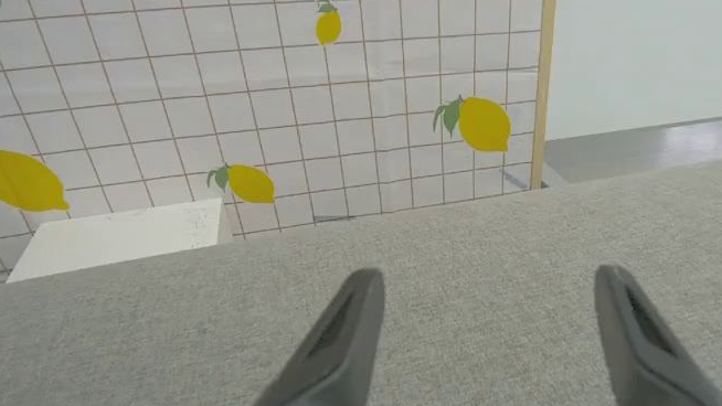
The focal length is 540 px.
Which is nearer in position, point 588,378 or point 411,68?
point 588,378

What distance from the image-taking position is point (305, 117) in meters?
0.741

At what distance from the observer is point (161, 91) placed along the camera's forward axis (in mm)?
701

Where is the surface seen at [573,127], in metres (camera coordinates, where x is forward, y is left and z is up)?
(1.017, -0.409, 0.152)

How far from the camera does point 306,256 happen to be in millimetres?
260

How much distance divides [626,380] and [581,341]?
10.3 cm

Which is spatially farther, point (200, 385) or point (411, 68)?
point (411, 68)

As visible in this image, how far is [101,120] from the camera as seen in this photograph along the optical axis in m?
0.707

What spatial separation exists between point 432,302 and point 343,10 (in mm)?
544

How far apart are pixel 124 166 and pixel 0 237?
18.1 centimetres

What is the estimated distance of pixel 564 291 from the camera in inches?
8.20

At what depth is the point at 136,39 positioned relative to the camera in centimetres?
67.0

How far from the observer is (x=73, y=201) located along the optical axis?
0.749 metres

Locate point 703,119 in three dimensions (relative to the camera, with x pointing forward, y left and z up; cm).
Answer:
(106.0, -72.6, 18.6)

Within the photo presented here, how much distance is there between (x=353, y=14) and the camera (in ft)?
2.257

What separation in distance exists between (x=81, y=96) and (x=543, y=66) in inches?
22.72

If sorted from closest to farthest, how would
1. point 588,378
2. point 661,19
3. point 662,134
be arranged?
point 588,378
point 661,19
point 662,134

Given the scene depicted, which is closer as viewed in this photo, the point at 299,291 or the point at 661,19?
the point at 299,291

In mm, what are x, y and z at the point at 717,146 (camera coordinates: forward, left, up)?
(1070, -768, 132)

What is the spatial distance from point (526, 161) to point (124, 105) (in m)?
0.539

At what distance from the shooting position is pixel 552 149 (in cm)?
104.3

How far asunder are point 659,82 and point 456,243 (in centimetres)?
95.6

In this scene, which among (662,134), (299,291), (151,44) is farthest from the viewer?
(662,134)
